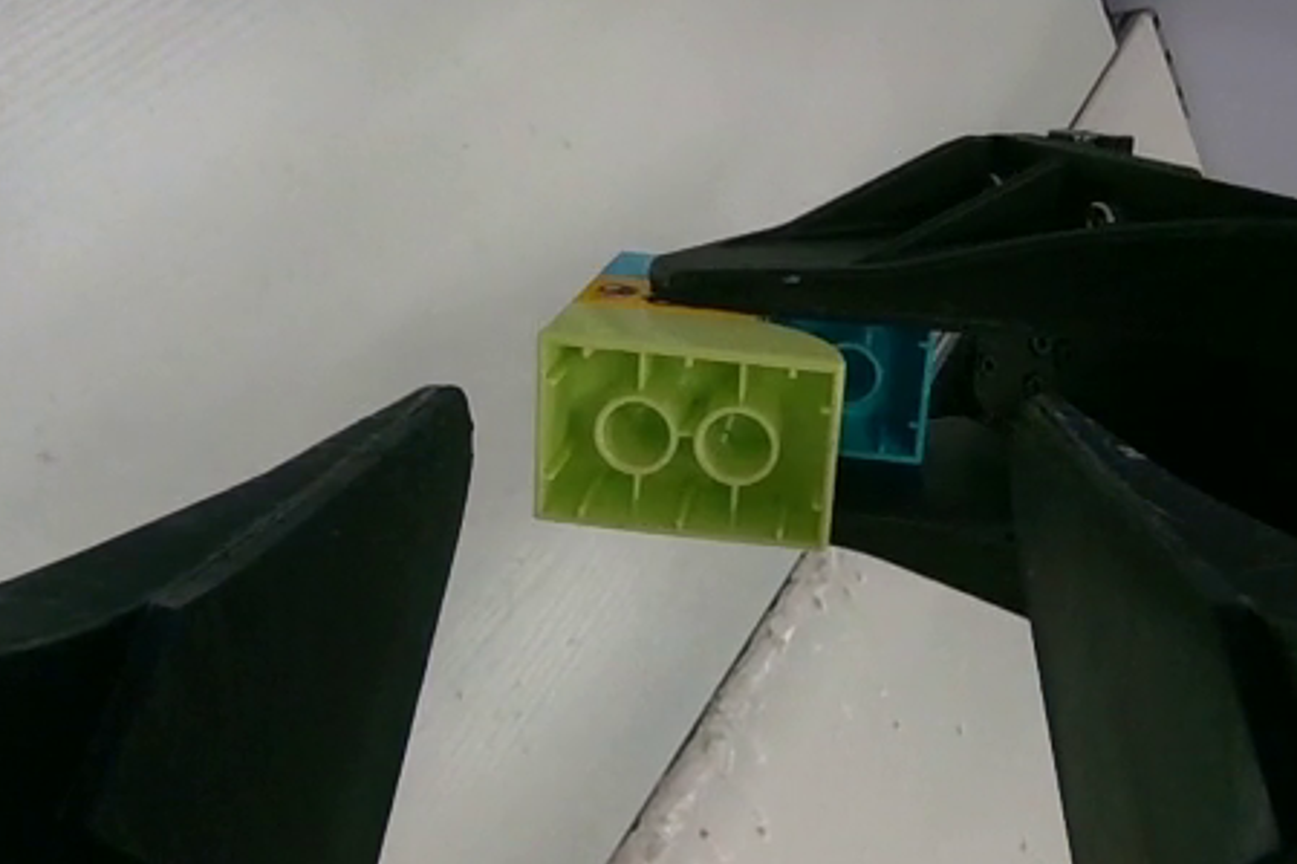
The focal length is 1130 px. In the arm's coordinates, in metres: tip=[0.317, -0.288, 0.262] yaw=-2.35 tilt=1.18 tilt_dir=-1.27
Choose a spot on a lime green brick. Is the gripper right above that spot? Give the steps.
Lime green brick: at (680, 420)
Where the gripper would land: (555, 406)
Offset right in the image ≈ 0.012 m
Offset up in the image ≈ -0.002 m
Image right, in the arm's axes = (cos(yaw), sin(yaw)) = (cos(-2.35), sin(-2.35)) = (-0.703, -0.711)
Image up, in the arm's axes = (-sin(yaw), cos(yaw)) = (0.711, -0.703)
Move = offset right × image right + offset up × image up = 0.012 × (-0.703, -0.711) + (-0.002) × (0.711, -0.703) = (-0.010, -0.007) m
New position = tip + move = (0.317, -0.288) + (-0.010, -0.007) = (0.307, -0.295) m
Length of the move = √((-0.010)² + (-0.007)²) = 0.012 m
Lined up (within 0.02 m)? 0.012 < 0.02, so yes
